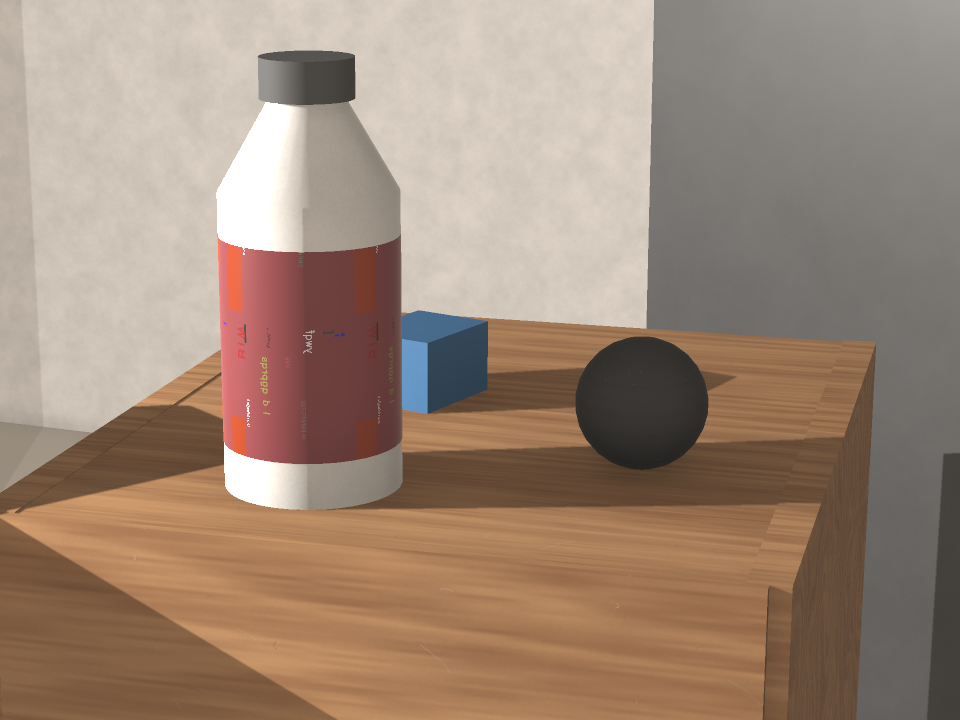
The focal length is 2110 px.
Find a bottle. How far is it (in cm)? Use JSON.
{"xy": [310, 297], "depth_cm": 64.2}
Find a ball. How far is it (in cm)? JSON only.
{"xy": [641, 402], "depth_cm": 67.6}
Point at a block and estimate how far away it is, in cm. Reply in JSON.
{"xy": [442, 360], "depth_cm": 76.5}
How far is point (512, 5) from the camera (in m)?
3.916
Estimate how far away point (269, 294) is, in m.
0.643
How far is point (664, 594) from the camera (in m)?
0.602
